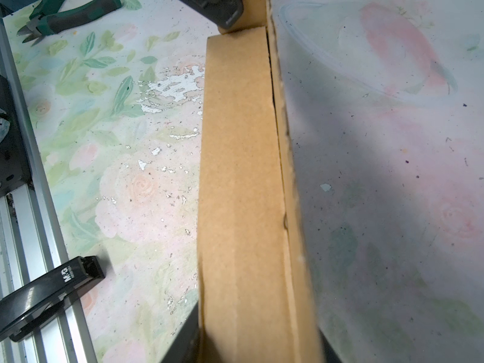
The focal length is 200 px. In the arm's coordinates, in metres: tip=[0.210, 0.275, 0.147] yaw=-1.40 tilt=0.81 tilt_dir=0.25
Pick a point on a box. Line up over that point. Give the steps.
Box: pixel (256, 304)
Going straight down, the gripper lands at: (244, 307)
Offset right in the picture: about 0.006 m
Offset up in the picture: about 0.005 m
Picture right, in the arm's axes = (cos(yaw), sin(yaw)) = (cos(-1.40), sin(-1.40)) = (0.170, -0.985)
Picture up, in the arm's axes = (-sin(yaw), cos(yaw)) = (0.985, 0.170)
Move = offset right * picture right + offset up * picture up = 0.006 * (0.170, -0.985) + 0.005 * (0.985, 0.170) = (0.006, -0.005) m
New position = tip + move = (0.210, 0.275) + (0.006, -0.005) = (0.216, 0.270) m
Length of the move = sqrt(0.006^2 + (-0.005)^2) = 0.008 m
Lined up before moving (within 0.02 m)? 0.008 < 0.02, so yes
